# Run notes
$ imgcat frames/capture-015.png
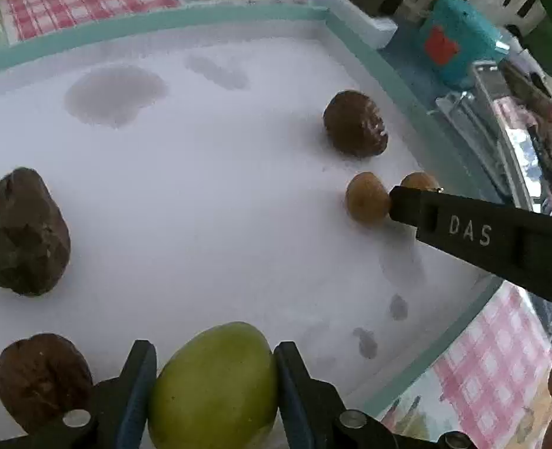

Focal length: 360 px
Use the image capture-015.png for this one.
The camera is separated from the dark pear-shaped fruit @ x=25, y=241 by 9.8 cm.
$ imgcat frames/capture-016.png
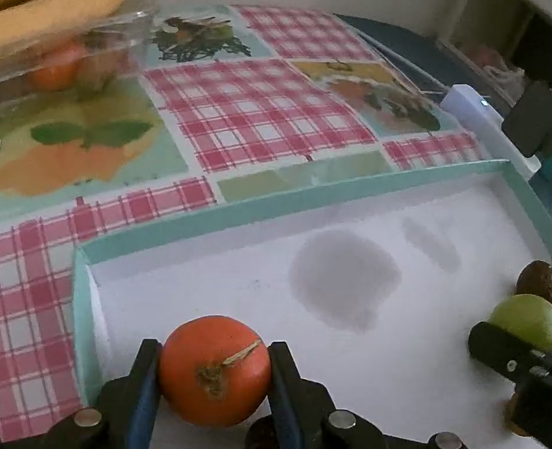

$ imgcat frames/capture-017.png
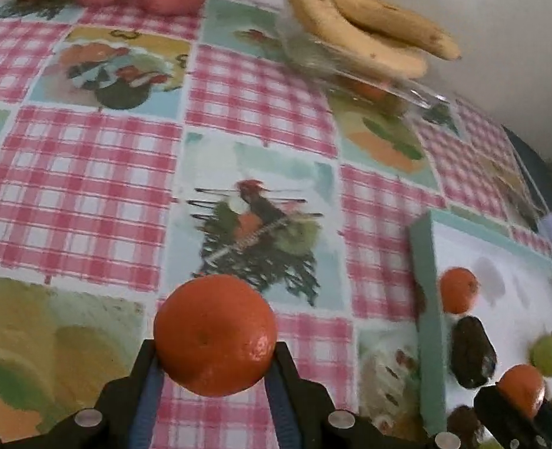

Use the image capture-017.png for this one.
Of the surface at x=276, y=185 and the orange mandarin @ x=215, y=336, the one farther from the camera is the surface at x=276, y=185.
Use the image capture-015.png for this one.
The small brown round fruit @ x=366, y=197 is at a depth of 18.1 cm.
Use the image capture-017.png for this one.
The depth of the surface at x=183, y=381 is 9.6 cm.
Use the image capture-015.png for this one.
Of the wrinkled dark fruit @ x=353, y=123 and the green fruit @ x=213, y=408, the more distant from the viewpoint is the wrinkled dark fruit.
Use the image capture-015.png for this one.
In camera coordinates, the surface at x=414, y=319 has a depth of 18.3 cm.
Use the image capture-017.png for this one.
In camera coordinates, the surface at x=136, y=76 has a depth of 25.0 cm.
